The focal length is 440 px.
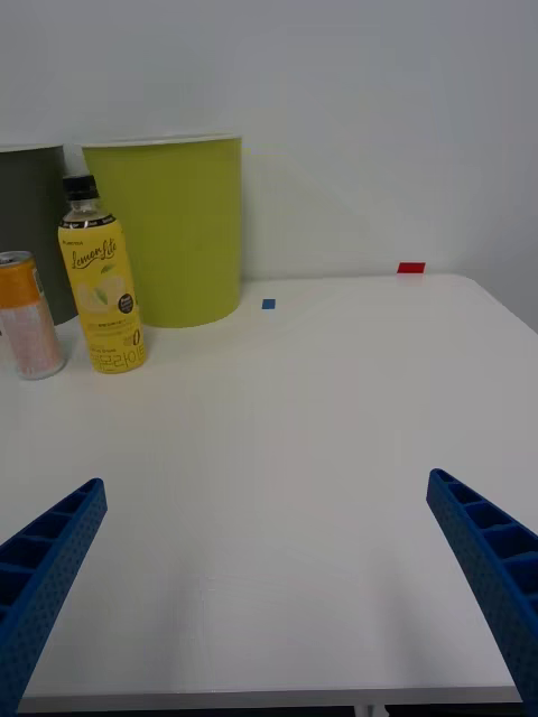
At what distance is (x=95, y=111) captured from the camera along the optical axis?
619 millimetres

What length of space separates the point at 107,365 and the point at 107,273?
0.347 ft

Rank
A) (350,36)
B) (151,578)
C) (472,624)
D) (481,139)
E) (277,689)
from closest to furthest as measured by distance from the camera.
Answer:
(277,689) < (472,624) < (151,578) < (350,36) < (481,139)

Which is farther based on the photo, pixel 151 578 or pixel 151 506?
pixel 151 506

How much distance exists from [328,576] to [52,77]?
2.294 feet

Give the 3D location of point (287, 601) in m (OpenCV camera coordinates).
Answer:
(0.012, 0.143, 0.258)

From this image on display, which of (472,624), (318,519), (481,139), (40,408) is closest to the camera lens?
(472,624)

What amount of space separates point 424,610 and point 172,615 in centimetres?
14.5

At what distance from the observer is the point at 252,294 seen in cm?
69.7

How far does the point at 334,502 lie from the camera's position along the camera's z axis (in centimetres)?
32.2

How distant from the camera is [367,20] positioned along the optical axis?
56.6 cm

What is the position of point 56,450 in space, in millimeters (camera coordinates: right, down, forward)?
(-186, 80, 385)

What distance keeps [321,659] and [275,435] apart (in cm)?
18.7

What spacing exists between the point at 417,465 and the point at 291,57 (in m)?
0.553

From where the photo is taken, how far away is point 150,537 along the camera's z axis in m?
0.302

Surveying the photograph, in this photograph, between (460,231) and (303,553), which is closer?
(303,553)

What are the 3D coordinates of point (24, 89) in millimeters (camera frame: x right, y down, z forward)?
(-337, -375, 603)

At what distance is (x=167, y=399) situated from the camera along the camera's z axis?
1.471 feet

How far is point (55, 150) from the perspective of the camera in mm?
542

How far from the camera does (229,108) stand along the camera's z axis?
0.618 metres

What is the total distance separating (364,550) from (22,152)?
0.545 m

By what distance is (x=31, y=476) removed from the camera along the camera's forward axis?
35.6cm

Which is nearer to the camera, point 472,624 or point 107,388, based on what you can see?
point 472,624
